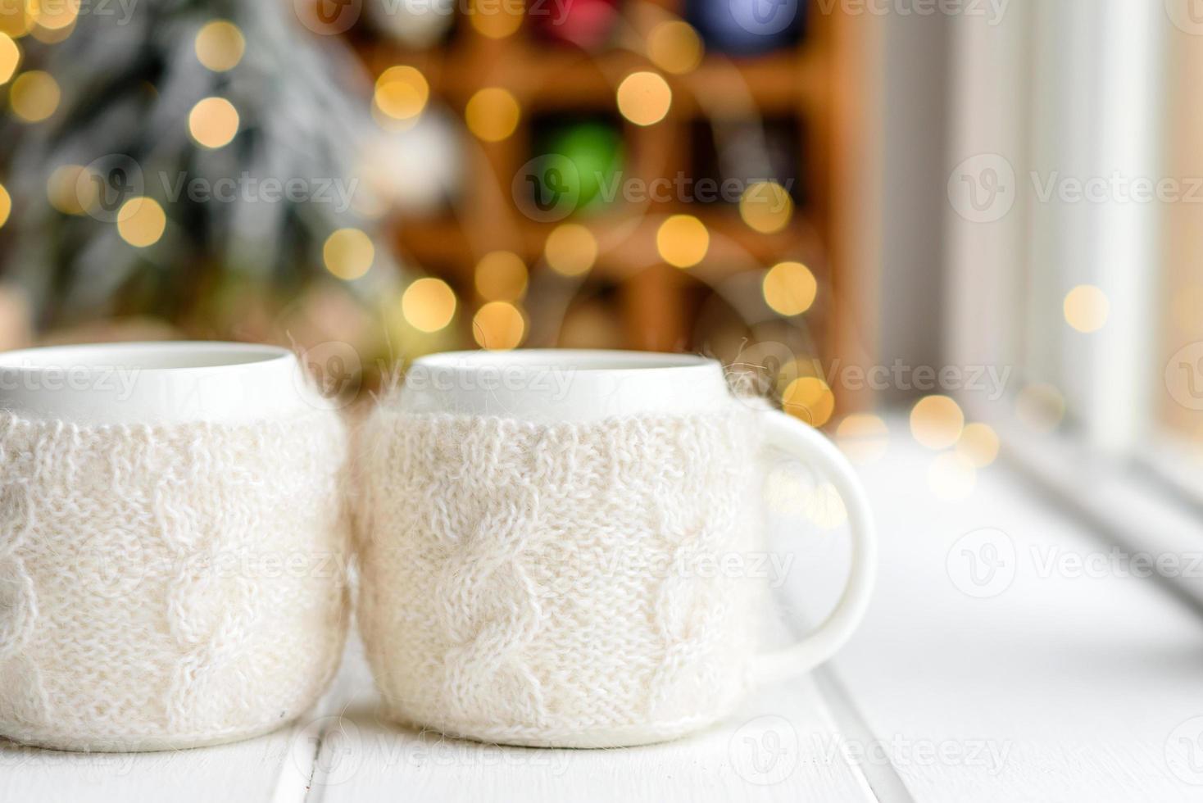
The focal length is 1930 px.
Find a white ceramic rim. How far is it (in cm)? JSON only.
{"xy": [563, 385], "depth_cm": 45.9}
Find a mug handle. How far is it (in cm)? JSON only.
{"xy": [860, 552], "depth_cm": 48.4}
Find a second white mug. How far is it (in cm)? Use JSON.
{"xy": [578, 545], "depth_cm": 45.6}
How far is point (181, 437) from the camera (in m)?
0.453
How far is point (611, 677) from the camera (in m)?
0.459
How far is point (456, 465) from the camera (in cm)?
46.0
